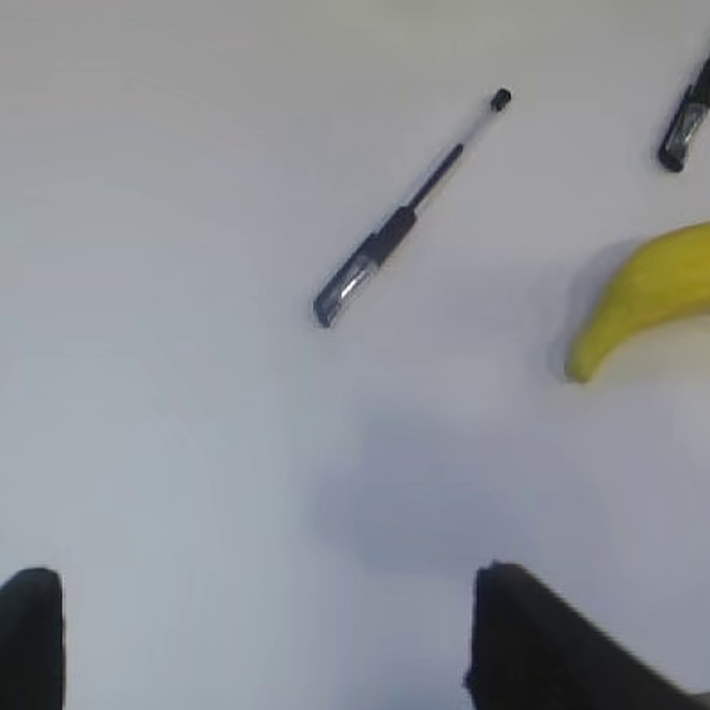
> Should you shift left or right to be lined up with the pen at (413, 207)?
right
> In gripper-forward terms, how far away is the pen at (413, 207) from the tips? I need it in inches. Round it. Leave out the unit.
12
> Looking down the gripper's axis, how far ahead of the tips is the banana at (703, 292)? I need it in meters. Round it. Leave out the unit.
0.25
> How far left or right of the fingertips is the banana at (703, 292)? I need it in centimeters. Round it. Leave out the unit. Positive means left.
-18
